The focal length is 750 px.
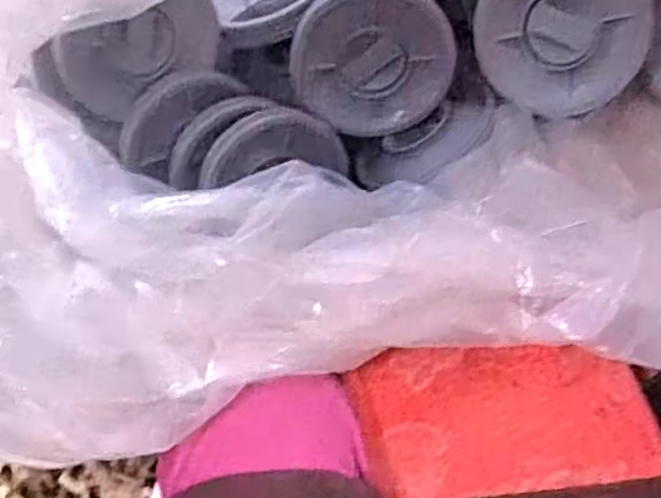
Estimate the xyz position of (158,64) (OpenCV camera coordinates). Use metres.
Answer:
(-0.145, -0.155, 0.637)

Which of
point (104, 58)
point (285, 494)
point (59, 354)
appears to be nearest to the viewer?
point (285, 494)

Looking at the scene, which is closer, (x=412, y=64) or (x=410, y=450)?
(x=410, y=450)

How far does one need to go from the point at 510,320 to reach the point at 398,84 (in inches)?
10.56

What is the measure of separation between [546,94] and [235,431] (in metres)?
0.383

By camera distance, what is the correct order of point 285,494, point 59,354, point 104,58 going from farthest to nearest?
point 104,58
point 59,354
point 285,494

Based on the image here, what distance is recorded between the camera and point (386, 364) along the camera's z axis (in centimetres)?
49.6

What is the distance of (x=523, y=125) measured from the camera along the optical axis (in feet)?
1.967

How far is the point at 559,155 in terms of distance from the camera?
56.8 cm

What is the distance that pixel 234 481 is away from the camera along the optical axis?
0.434m

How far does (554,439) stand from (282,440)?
17.3 centimetres

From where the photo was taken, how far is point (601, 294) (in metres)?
0.455

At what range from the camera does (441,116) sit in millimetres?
657

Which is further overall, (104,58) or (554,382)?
(104,58)

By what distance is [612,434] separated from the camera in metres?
0.464

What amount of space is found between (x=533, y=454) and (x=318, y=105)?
0.345m

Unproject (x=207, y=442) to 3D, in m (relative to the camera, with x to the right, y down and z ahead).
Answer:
(-0.072, 0.114, 0.439)

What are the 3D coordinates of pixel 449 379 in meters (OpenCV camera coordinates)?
(0.079, 0.086, 0.491)

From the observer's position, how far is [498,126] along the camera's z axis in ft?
2.008

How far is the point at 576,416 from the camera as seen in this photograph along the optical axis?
47.3cm

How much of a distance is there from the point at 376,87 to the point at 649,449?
363 mm

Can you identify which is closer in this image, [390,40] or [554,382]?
[554,382]
